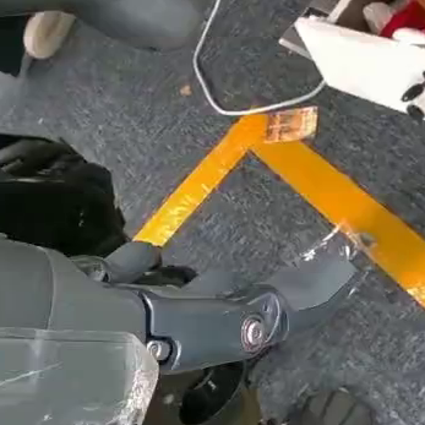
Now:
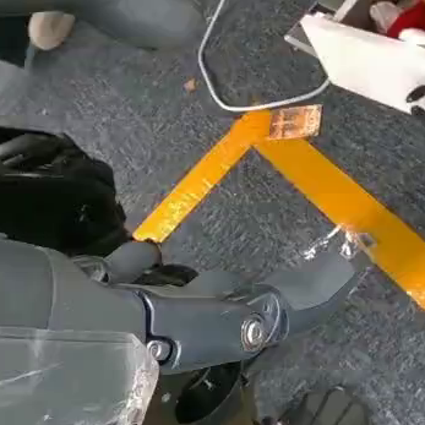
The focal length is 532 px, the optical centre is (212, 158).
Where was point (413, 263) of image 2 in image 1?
[413, 262]
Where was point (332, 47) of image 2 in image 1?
[327, 48]
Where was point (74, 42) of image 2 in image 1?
[68, 51]
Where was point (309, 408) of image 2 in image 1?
[312, 410]
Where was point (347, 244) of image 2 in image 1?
[346, 244]
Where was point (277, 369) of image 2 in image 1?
[280, 371]
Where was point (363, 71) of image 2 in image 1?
[358, 72]
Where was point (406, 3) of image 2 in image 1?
[399, 3]
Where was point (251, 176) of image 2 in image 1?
[249, 180]
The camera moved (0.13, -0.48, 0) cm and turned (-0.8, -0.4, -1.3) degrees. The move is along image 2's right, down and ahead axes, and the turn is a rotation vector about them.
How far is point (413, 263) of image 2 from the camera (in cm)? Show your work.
Match in image 1: (413, 262)
Lens distortion: small
Corrected for the turn = (413, 262) rotated by (0.8, 0.4, 1.3) degrees = (414, 259)
Parallax in y = 259 - 263 = -4 px, too small to triangulate
Depth ≈ 58.5 cm
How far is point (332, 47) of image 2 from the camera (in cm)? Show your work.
Match in image 1: (327, 48)
Lens distortion: small
Corrected for the turn = (327, 48) rotated by (0.8, 0.4, 1.3) degrees = (334, 43)
Parallax in y = 43 - 47 = -4 px, too small to triangulate
Depth ≈ 65.1 cm
